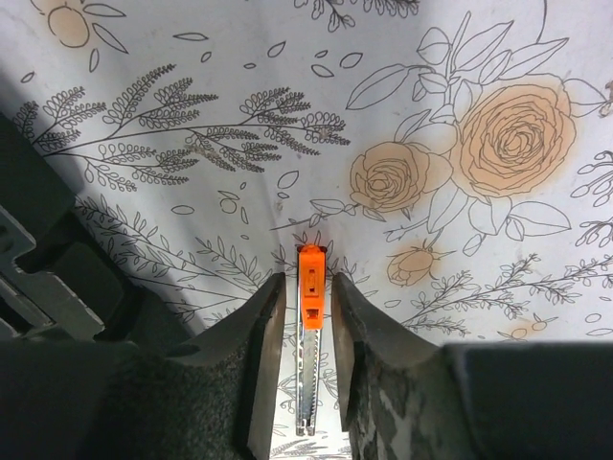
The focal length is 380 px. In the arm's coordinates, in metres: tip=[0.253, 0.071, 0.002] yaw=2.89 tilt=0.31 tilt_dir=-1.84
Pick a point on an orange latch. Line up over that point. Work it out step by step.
Orange latch: at (311, 258)
Going straight down, the gripper lands at: (308, 281)
Offset right in the picture ≈ 0.001 m
Offset up in the picture ≈ 0.015 m
Picture right, in the arm's axes = (cos(yaw), sin(yaw)) = (cos(2.89), sin(2.89)) = (-0.969, 0.249)
Picture up, in the arm's axes = (-sin(yaw), cos(yaw)) = (-0.249, -0.969)
Move = offset right × picture right + offset up × picture up = 0.001 × (-0.969, 0.249) + 0.015 × (-0.249, -0.969) = (-0.005, -0.014) m
New position = tip + move = (0.253, 0.071) + (-0.005, -0.014) = (0.248, 0.057) m
Length of the move = √((-0.005)² + (-0.014)²) = 0.015 m
Lined up to begin with (within 0.02 m)? 0.015 < 0.02, so yes
